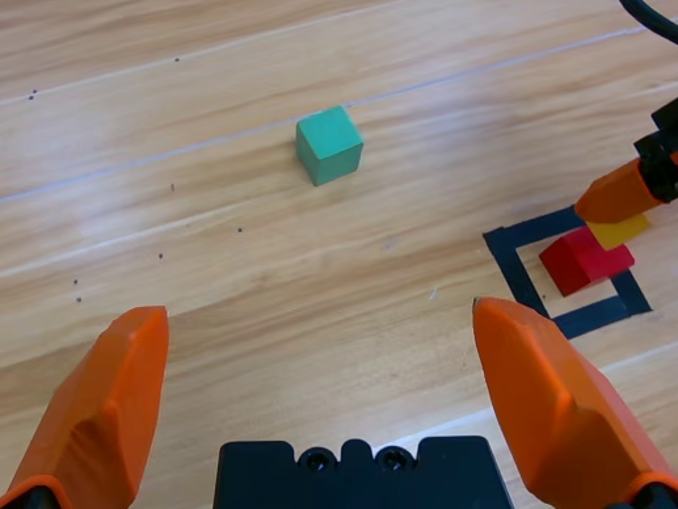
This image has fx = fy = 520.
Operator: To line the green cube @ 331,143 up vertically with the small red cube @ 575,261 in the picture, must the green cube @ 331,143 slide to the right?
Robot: Yes
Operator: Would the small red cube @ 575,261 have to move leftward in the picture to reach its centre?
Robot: Yes
